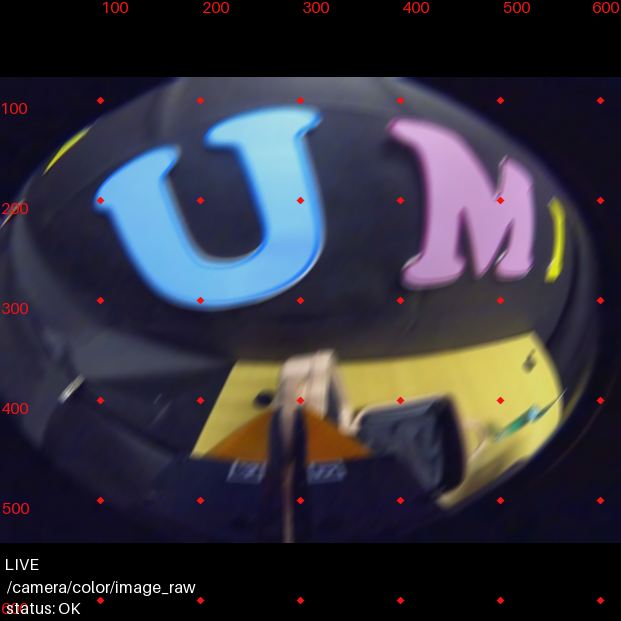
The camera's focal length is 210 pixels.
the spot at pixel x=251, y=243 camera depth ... 9.5 inches
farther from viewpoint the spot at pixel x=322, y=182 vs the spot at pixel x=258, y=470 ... the spot at pixel x=322, y=182
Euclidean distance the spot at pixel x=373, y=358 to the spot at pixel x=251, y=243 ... 17.0 inches
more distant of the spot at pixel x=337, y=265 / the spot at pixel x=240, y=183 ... the spot at pixel x=337, y=265
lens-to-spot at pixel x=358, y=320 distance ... 15.1 inches
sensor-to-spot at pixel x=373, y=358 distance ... 20.2 inches
